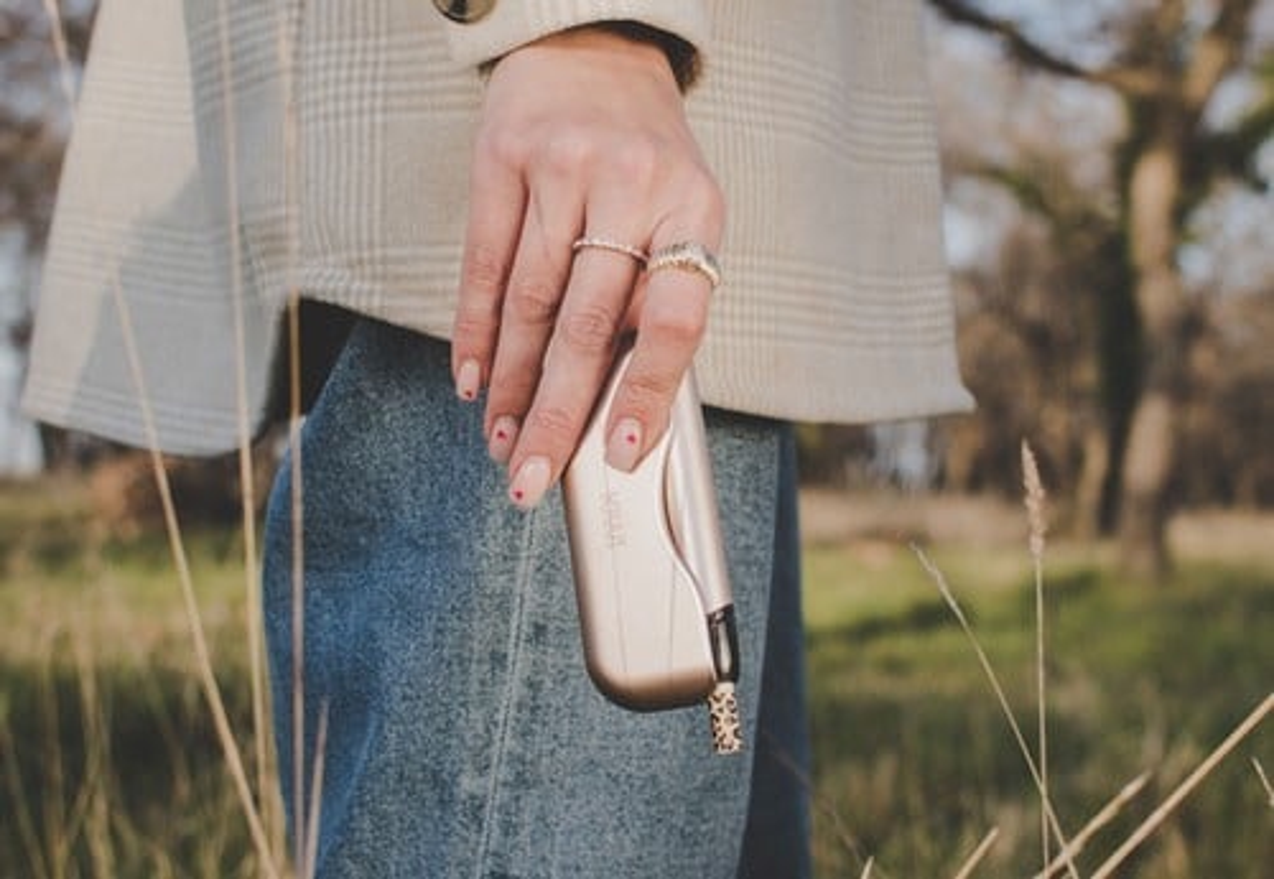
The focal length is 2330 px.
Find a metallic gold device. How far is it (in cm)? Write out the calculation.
Location: (656, 569)
Opposite edges: (620, 360), (722, 752)
Apparent size = √((722 − 620)² + (752 − 360)²) = 405 px
Physical size ≈ 14.1 cm
Distance from the camera = focal length × physical size / apparent size = 2330 × 14.1 / 405 = 81.1 cm
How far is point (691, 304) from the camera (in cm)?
78.6
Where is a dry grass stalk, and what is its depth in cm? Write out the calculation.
Location: (1038, 610)
Opposite edges: (1023, 442), (1048, 859)
Apparent size = √((1048 − 1023)² + (859 − 442)²) = 418 px
Physical size ≈ 17.4 cm
Distance from the camera = focal length × physical size / apparent size = 2330 × 17.4 / 418 = 97.0 cm
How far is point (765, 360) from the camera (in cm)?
95.0
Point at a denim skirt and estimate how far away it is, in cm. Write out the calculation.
Location: (505, 656)
Opposite edges: (276, 493), (806, 870)
Apparent size = √((806 − 276)² + (870 − 493)²) = 650 px
Physical size ≈ 25.5 cm
Distance from the camera = focal length × physical size / apparent size = 2330 × 25.5 / 650 = 91.4 cm
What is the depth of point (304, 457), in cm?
97.4
